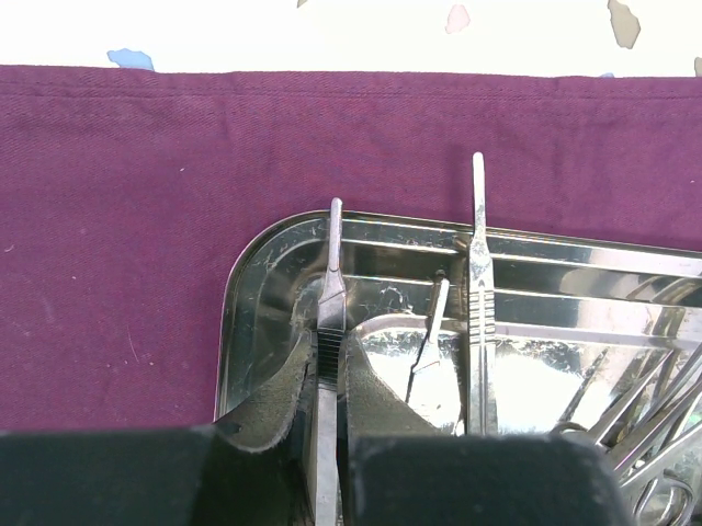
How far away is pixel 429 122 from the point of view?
0.149m

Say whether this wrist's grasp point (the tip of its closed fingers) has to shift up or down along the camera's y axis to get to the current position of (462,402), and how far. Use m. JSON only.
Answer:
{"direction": "down", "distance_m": 0.026}

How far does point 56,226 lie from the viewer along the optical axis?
0.139m

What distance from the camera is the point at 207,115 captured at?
141mm

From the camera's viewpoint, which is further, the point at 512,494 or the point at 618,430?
the point at 618,430

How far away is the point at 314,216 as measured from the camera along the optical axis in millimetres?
146

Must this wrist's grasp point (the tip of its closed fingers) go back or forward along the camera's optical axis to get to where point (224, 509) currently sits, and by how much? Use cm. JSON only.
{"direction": "back", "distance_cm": 11.5}

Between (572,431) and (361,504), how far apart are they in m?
0.167

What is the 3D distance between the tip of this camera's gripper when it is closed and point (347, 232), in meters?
0.036

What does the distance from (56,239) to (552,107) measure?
177mm

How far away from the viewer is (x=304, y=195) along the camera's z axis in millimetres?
147

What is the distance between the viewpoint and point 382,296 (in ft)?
0.502

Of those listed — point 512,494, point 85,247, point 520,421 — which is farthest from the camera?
point 520,421

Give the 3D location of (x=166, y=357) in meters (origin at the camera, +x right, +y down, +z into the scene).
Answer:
(-0.066, 0.032, 0.147)

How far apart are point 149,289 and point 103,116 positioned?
58mm

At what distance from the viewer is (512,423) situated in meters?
0.163

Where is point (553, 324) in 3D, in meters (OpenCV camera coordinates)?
(0.074, 0.022, 0.161)

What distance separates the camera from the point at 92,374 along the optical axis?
0.475 feet

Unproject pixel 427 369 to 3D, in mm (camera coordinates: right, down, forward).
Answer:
(25, 38, 157)

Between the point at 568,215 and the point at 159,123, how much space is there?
0.148 meters

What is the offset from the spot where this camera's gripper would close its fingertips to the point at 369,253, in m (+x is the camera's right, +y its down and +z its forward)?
(0.012, -0.029, 0.002)

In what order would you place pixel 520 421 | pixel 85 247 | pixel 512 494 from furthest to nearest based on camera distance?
pixel 520 421 → pixel 85 247 → pixel 512 494

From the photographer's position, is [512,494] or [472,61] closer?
[512,494]

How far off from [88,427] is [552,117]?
19.8 cm

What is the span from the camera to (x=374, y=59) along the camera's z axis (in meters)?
0.148

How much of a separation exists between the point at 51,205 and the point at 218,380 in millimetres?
80
